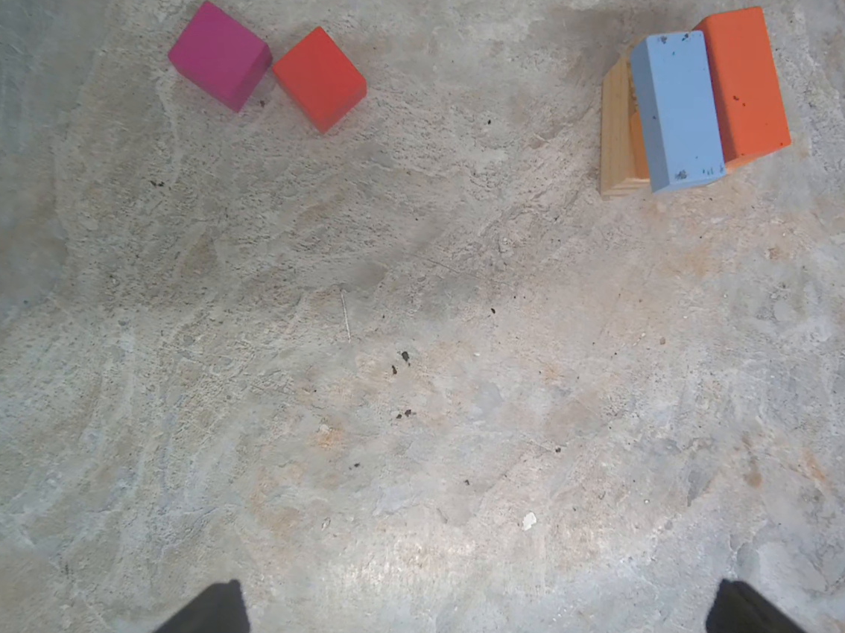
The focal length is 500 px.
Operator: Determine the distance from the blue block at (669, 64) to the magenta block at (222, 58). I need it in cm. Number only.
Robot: 19
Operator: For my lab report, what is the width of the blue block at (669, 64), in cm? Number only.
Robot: 3
